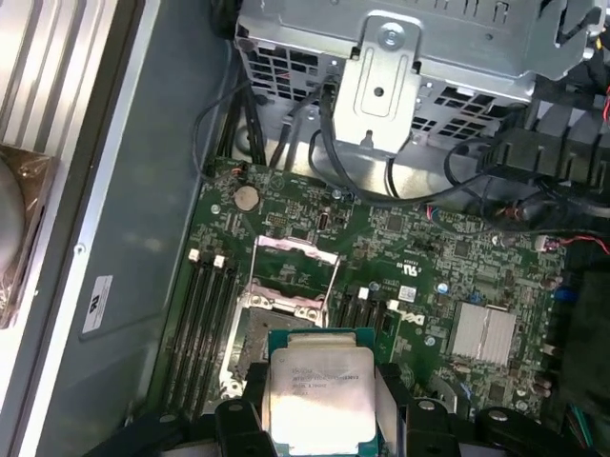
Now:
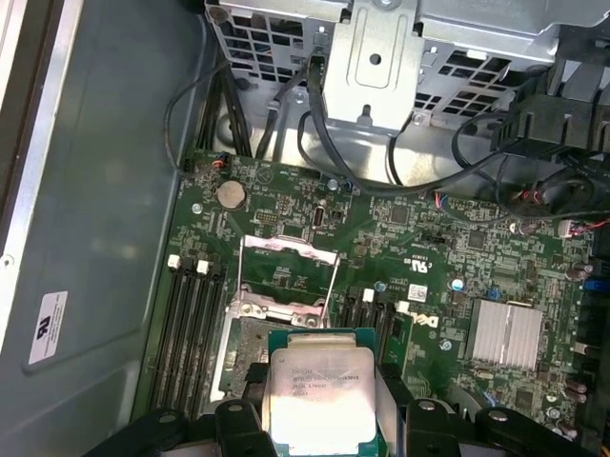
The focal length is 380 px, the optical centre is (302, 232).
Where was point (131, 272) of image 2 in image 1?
[158, 263]
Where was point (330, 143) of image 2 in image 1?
[335, 158]
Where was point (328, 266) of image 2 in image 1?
[329, 265]
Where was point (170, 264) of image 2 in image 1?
[190, 257]
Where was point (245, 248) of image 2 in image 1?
[258, 246]
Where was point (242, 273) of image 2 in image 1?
[254, 269]
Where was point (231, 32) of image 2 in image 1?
[255, 58]
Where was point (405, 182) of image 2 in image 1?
[401, 195]
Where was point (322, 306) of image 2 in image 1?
[322, 301]
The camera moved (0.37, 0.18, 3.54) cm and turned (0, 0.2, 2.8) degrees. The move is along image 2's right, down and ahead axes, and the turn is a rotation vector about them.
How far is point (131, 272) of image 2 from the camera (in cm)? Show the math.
Match in image 1: (158, 263)
Lens distortion: small
Corrected for the turn = (158, 263) rotated by (0, -0.2, -2.8) degrees = (158, 270)
Shift in x = 158 − 131 = 27 px
Pixels from centre = 158 − 302 = -144 px
Depth = (focal length × move right − pixels from centre × move ahead) ÷ shift = (380 × 0.37 − (-144) × 3.54) ÷ 27 = (140.6 − (-509.76)) ÷ 27 = 650.36 ÷ 27 = 24.1 cm
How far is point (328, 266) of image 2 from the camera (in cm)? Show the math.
Match in image 1: (329, 265)
Lens distortion: small
Corrected for the turn = (329, 265) rotated by (0, -0.2, -2.8) degrees = (329, 264)
Shift in y = 264 − 266 = -2 px, too small to triangulate
Depth by eye ≈ 27.3 cm
